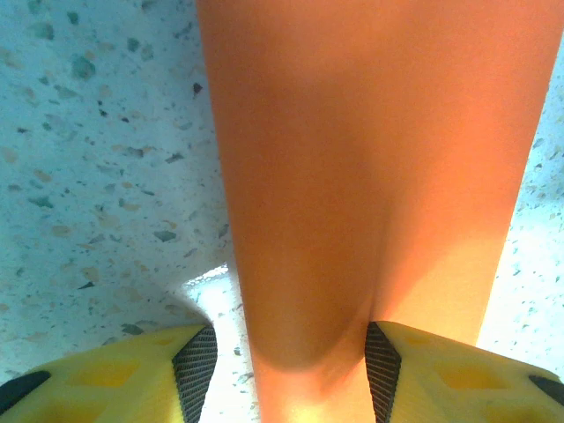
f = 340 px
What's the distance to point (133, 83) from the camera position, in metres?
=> Looks like 0.061 m.
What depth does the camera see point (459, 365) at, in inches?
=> It's about 2.7 in away.
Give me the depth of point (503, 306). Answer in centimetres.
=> Its depth is about 13.1 cm.
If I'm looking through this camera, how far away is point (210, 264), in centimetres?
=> About 8.2 cm.
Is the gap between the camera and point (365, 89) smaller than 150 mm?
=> Yes.
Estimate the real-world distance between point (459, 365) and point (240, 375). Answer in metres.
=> Estimated: 0.061 m.
